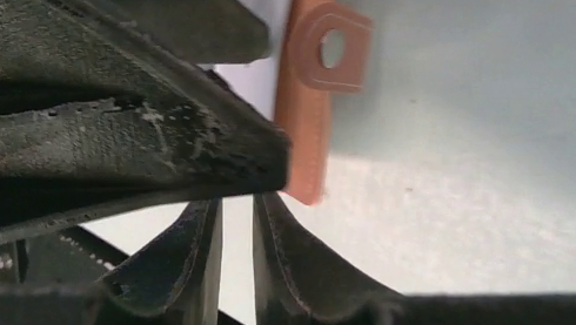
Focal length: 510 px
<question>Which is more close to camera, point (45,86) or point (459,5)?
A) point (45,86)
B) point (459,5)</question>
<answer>A)</answer>
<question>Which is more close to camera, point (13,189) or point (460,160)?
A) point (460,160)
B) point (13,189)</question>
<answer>B)</answer>
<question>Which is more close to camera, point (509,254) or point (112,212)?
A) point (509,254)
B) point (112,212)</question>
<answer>B)</answer>
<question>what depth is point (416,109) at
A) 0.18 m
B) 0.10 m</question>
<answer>A)</answer>
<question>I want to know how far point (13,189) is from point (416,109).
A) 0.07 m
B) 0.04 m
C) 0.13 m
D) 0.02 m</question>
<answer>C)</answer>
